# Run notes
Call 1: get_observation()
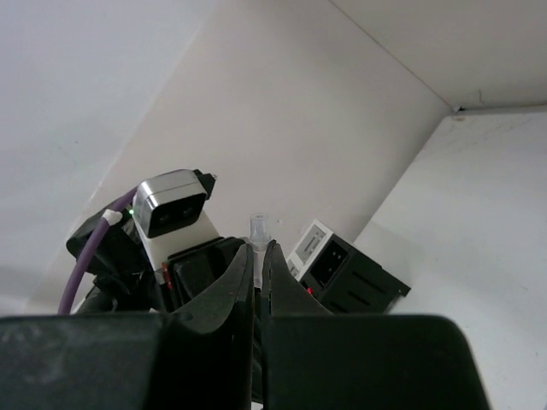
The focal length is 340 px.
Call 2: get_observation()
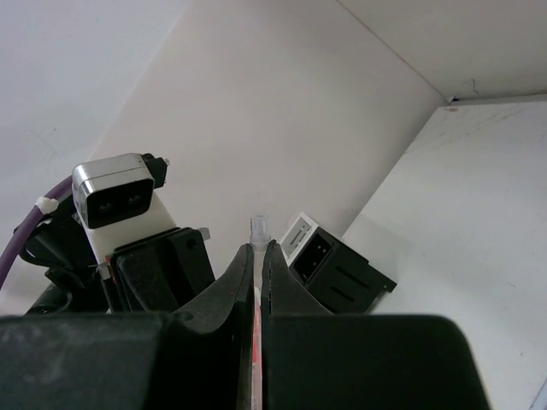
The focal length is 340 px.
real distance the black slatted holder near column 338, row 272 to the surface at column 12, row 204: 69.4 cm
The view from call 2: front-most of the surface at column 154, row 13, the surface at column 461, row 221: the surface at column 461, row 221
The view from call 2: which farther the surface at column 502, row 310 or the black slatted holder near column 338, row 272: the black slatted holder near column 338, row 272
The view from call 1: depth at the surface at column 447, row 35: 58.8 cm
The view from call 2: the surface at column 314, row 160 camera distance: 77.4 cm
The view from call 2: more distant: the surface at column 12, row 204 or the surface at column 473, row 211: the surface at column 12, row 204
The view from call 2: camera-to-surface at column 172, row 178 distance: 73.6 cm
